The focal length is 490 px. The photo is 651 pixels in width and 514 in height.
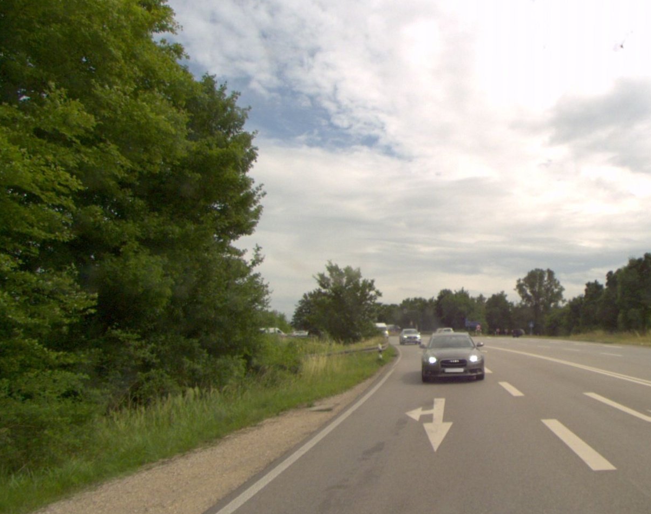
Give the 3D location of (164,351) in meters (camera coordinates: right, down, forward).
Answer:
(-3.31, 2.16, 12.00)

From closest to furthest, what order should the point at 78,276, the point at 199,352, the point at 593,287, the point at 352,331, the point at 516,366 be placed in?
the point at 78,276 < the point at 199,352 < the point at 516,366 < the point at 352,331 < the point at 593,287

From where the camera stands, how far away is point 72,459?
721 cm

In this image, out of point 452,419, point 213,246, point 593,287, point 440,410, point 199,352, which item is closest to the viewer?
point 452,419

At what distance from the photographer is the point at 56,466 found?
23.3 feet

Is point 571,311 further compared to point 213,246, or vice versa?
point 571,311

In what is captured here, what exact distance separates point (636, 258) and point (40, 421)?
50.0m

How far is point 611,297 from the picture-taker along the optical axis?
50.5 m

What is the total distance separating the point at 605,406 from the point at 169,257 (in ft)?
34.3

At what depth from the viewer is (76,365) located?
31.2ft

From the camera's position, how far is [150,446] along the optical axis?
8.16 metres

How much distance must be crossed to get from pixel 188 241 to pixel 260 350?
13.1ft

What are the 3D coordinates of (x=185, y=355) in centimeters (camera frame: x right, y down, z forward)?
(-315, 245, 1295)

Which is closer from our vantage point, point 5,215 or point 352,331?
point 5,215

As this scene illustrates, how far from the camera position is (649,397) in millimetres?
9113

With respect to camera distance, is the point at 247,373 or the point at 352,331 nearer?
the point at 247,373

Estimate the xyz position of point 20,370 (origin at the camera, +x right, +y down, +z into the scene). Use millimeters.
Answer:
(-4718, 1946, 9454)

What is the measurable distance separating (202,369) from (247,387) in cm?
115

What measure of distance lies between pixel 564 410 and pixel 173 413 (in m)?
7.56

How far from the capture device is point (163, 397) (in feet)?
40.4

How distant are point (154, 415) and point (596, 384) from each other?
10656 millimetres

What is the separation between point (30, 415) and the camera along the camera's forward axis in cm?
733

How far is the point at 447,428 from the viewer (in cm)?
776
